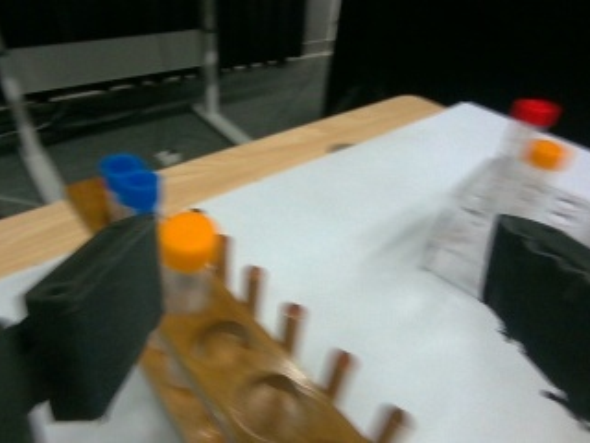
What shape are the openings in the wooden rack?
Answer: Round
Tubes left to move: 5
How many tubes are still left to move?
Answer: 5 tubes
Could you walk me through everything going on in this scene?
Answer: Two dark gripper fingers reach in over a table with a white surface and a light wooden edge. On the left, a brown wooden rack with round holes and a row of pegs holds tubes with blue and orange caps, while on the right a clear rack holds tubes with red and orange caps. Behind the table are a grey floor, a pale metal frame and dark curtain-like material.
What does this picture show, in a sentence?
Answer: It shows a gripper's dark fingers above a white tabletop with a wooden rack and a clear rack holding tubes with colourful caps.
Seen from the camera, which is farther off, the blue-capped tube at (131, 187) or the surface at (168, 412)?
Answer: The surface at (168, 412).
